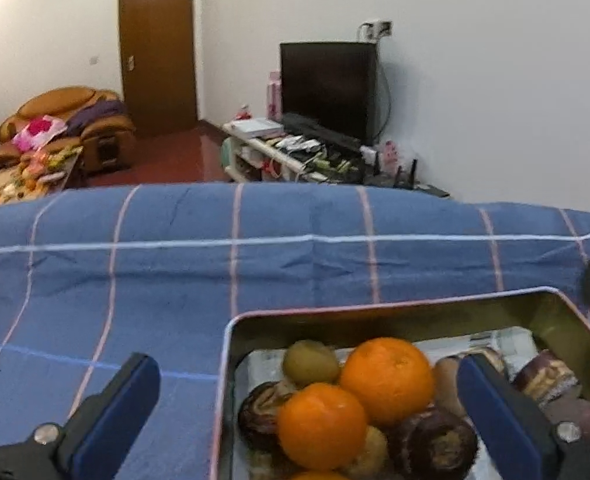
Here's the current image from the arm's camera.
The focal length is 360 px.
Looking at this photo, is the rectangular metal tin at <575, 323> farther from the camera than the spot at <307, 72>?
Nope.
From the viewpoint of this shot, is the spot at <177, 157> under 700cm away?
Yep.
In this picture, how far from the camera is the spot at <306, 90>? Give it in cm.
176.8cm.
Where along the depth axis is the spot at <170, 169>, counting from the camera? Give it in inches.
116.9in.
